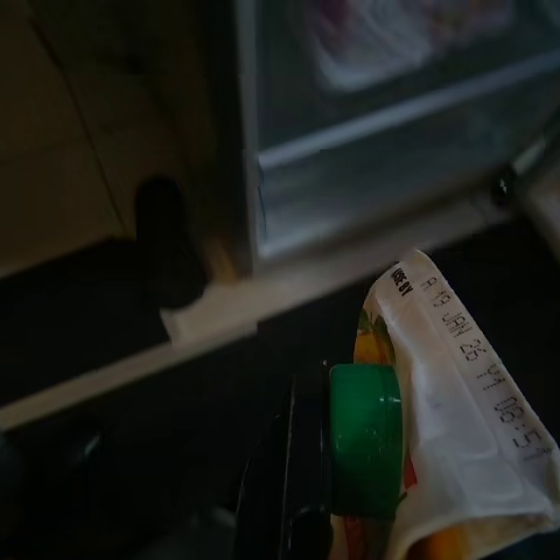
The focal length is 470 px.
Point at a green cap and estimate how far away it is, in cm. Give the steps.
Pixel: (364, 391)
Endpoints: (365, 364), (365, 517)
Span in pixels = 517 - 364 = 153 px
Physical span ≈ 2.7 cm
Distance = focal length × physical span / span in pixels = 470 × 2.7 / 153 = 8.3 cm
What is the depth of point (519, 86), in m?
0.596
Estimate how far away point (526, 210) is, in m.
0.802
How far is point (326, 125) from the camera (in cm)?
49.8
